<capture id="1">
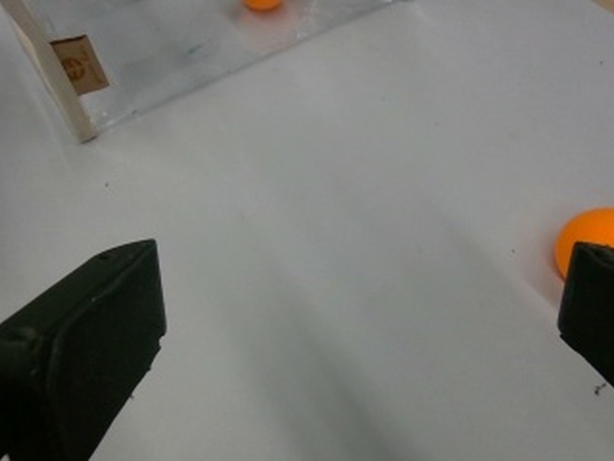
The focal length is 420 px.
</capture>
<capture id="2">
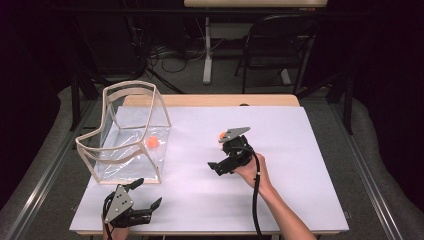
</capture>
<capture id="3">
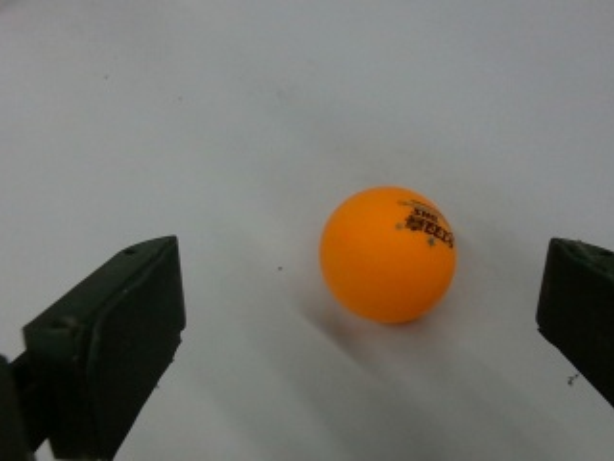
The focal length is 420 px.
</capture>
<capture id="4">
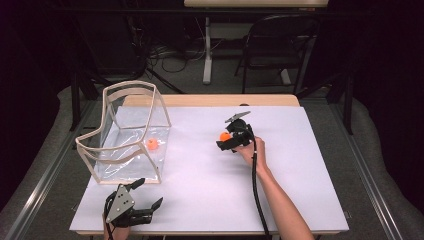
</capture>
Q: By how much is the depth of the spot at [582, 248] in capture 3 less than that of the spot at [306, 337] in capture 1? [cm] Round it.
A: 10 cm
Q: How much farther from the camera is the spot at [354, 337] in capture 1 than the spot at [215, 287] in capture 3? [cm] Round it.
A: 4 cm
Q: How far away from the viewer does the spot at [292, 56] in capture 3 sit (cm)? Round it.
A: approx. 18 cm
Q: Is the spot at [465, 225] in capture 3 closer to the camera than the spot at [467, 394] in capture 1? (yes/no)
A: yes
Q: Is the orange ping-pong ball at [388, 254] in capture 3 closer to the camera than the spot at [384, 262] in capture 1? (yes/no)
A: yes
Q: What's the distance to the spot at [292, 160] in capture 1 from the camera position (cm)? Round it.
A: approx. 23 cm
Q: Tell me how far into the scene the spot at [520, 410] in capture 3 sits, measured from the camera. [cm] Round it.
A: approx. 12 cm
